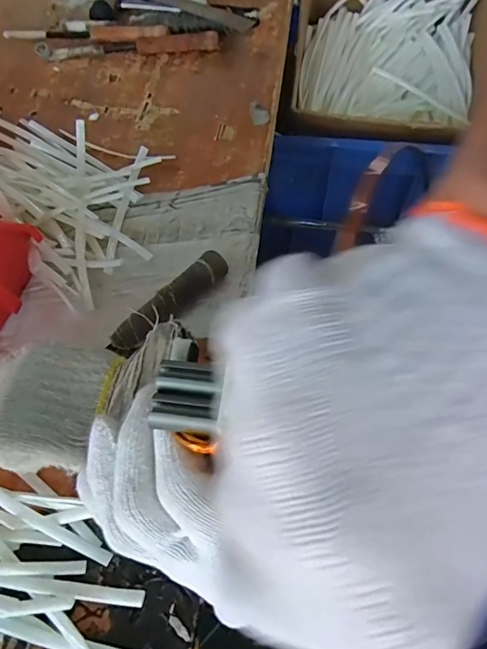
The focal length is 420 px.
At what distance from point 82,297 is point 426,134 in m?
0.59

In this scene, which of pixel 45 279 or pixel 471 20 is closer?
pixel 45 279

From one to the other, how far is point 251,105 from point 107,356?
1.473 feet

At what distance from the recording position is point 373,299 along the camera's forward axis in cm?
10.5

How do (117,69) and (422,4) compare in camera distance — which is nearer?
(117,69)

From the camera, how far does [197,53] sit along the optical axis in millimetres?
646

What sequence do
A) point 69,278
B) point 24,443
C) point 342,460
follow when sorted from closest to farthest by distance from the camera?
1. point 342,460
2. point 24,443
3. point 69,278

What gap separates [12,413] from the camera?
0.26 m

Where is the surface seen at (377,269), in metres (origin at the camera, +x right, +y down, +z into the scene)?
(0.035, -0.014, 0.110)

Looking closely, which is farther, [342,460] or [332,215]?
[332,215]

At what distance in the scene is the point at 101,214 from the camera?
491 millimetres

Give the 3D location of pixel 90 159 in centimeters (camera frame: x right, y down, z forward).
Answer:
(-19.1, -20.7, 52.5)

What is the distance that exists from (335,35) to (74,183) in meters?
0.65

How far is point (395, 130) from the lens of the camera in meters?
0.68

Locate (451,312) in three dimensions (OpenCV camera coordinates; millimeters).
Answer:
(49, -3, 99)

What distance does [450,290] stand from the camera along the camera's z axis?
0.333 feet

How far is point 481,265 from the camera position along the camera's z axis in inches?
4.04

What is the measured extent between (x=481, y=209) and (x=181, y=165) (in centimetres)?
46.4

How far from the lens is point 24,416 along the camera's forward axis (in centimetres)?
25.5

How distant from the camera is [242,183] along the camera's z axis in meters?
0.50

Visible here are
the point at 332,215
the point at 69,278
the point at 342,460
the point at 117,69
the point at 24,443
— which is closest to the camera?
the point at 342,460

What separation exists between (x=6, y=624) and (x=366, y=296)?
0.34m

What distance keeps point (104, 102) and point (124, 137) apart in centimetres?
9.1
